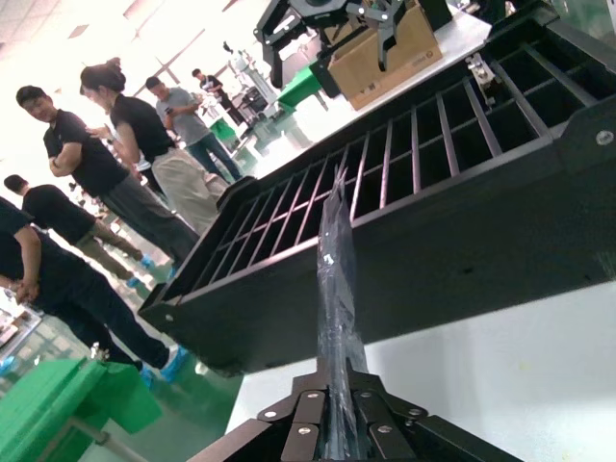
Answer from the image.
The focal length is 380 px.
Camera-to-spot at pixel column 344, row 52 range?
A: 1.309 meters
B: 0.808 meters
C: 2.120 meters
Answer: A
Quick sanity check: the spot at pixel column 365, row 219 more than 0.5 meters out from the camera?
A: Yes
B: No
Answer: B
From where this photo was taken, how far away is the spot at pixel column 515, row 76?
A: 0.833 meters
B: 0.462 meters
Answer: B
